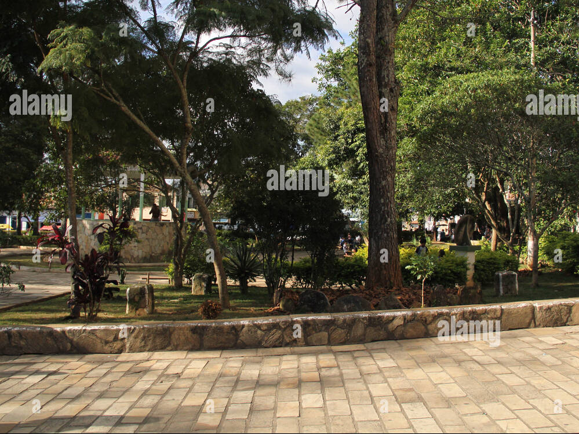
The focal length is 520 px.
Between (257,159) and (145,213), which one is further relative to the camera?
(145,213)

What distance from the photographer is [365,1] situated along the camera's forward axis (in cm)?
992

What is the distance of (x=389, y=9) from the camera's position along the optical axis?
10080 mm

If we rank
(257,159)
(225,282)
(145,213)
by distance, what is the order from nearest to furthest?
(225,282)
(257,159)
(145,213)

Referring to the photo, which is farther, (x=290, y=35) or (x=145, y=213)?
(x=145, y=213)

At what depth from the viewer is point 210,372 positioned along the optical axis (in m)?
5.67

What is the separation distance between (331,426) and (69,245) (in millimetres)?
6044

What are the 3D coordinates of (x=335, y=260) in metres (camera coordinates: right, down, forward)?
(0.97, 0.91, 10.98)

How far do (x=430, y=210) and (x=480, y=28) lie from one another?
7.97 meters

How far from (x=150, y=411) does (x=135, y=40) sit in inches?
242

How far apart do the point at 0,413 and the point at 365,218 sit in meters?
18.2

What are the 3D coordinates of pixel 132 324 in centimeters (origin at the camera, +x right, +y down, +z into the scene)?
(-198, 136, 662)

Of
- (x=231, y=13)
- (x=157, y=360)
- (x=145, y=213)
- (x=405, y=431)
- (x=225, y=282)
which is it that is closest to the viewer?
(x=405, y=431)

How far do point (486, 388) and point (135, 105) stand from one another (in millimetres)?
8318

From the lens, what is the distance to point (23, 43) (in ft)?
29.6

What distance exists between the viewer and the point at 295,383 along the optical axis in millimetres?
5217

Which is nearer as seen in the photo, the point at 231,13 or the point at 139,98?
the point at 231,13

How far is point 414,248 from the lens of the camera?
18.0m

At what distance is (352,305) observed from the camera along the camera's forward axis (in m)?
7.65

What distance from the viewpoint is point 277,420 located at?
427 cm

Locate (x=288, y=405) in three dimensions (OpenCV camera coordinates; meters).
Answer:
(-0.01, 1.65, 4.61)

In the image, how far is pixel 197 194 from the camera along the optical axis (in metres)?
9.38

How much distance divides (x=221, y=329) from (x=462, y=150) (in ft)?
31.7
